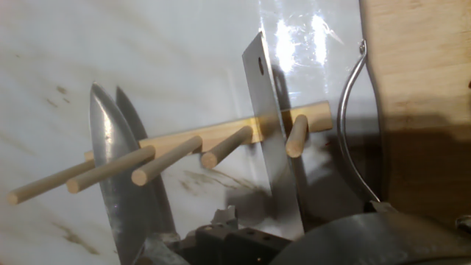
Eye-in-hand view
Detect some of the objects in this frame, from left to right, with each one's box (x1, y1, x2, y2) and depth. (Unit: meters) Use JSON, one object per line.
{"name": "wooden peg rack", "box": [7, 102, 333, 205], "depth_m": 0.263}
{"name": "metal knife", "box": [90, 82, 166, 265], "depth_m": 0.267}
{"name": "metal knife", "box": [242, 32, 304, 239], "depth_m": 0.194}
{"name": "curved metal handle", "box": [337, 40, 380, 202], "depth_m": 0.260}

